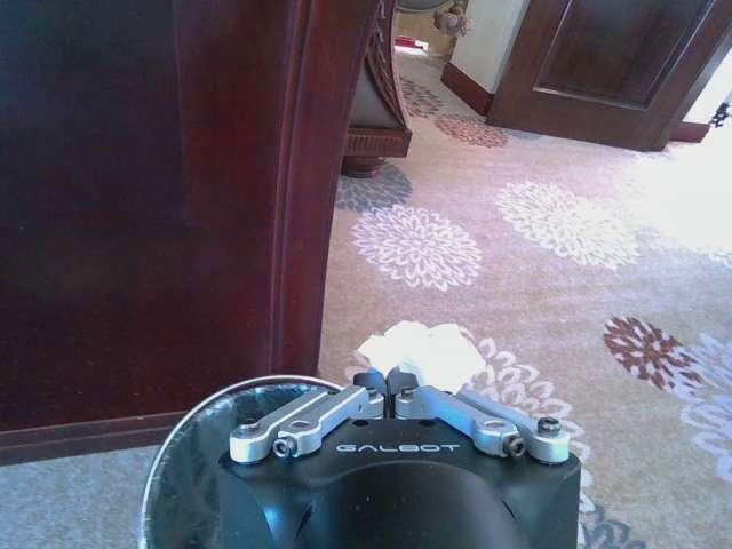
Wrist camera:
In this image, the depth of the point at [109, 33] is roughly 0.34 meters.
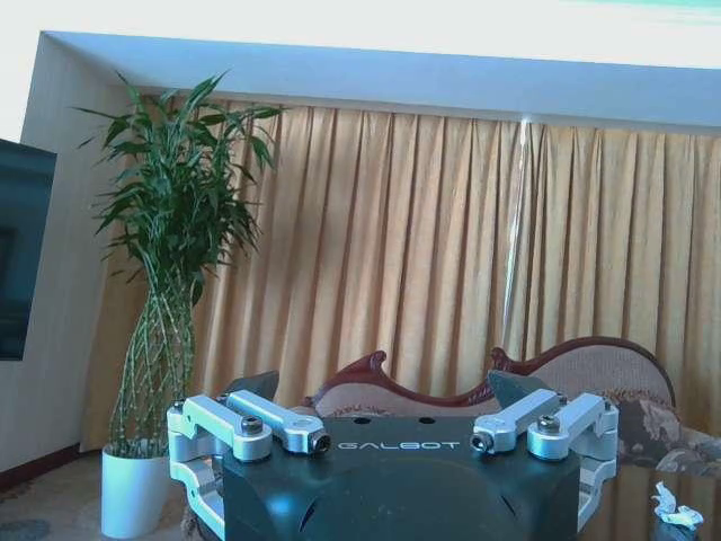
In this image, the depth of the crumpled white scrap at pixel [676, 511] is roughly 0.64 meters.
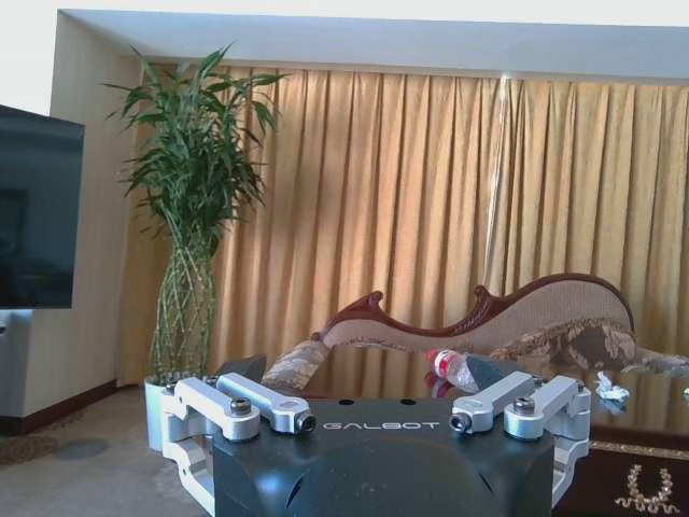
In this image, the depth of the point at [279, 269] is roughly 2.91 meters.
